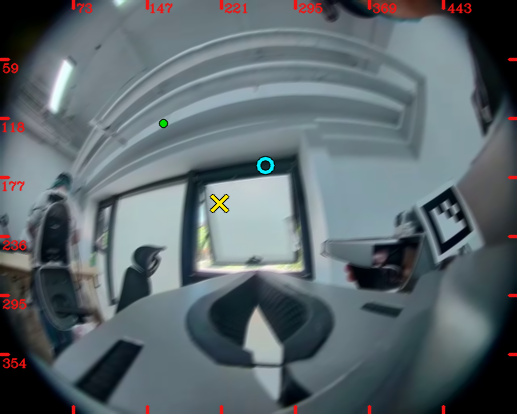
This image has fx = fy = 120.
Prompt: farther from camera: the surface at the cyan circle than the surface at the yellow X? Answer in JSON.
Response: {"result": false}

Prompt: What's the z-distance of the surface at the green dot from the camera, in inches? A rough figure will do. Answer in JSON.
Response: {"result_in": 27}

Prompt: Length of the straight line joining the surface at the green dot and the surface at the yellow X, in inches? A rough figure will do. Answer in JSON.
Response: {"result_in": 32}

